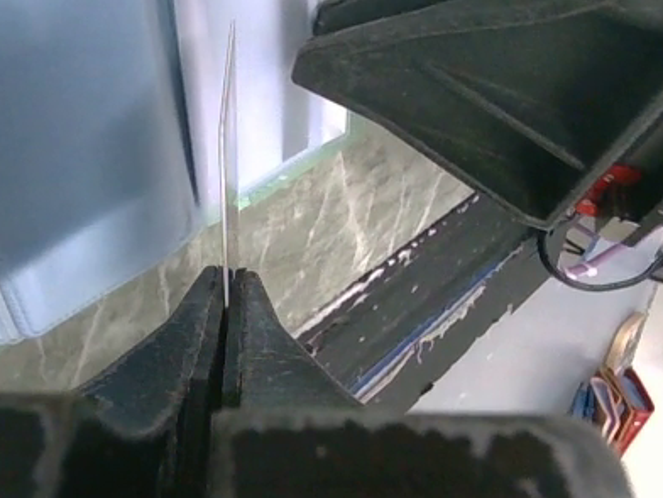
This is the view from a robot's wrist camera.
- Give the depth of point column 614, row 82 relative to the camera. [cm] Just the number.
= 15.6
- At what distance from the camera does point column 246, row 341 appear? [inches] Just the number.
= 4.1
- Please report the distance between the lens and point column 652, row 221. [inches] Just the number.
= 6.7
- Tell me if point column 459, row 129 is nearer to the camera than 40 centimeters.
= Yes.
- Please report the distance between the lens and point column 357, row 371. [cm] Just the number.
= 32.4
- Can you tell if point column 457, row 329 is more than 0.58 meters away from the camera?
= No.
